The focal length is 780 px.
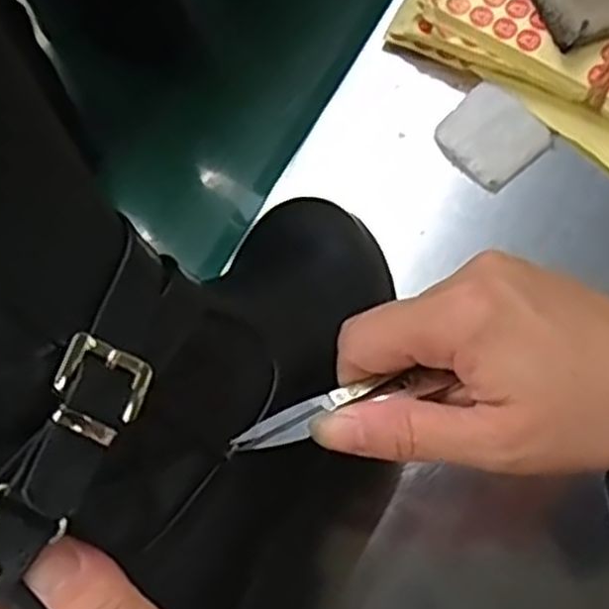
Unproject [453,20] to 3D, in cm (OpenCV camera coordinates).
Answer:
(7.9, -14.8, 42.3)

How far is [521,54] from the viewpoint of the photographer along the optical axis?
1.363 ft

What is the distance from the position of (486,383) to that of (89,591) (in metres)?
0.13

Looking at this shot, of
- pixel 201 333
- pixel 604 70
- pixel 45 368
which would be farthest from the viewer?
pixel 604 70

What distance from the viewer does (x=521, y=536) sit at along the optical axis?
14.57 inches

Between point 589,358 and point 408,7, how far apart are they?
27.8 centimetres

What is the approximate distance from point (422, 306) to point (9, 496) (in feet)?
0.43

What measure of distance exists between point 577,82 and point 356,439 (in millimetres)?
258

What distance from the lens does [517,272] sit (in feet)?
0.83

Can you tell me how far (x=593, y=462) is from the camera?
0.23 m

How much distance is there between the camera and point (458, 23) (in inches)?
16.64

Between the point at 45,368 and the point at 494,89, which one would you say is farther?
the point at 494,89

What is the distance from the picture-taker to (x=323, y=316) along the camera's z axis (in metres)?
0.30

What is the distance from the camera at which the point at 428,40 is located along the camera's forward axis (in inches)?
17.14

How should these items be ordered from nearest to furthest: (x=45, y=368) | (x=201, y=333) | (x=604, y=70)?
(x=45, y=368)
(x=201, y=333)
(x=604, y=70)

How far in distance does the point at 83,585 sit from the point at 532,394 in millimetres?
139

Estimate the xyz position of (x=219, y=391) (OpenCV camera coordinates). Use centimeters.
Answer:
(-2.8, 3.0, 26.0)

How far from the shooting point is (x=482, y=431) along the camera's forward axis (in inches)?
9.22

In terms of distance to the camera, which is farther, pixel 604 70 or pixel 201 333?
pixel 604 70

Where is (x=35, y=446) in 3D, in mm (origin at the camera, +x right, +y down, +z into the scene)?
(-69, 37, 205)

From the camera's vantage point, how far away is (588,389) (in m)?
0.23

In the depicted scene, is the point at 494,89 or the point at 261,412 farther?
the point at 494,89

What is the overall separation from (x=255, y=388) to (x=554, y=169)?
0.753ft
